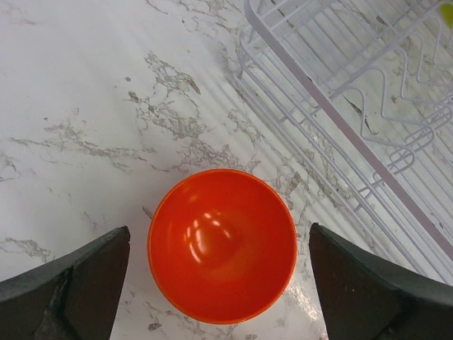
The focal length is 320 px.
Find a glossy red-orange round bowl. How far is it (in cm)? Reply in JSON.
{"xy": [221, 235], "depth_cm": 26.9}
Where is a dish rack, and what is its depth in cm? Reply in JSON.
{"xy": [362, 81], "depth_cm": 36.2}
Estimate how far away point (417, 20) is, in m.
0.395
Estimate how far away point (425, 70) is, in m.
0.388
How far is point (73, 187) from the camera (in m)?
0.271
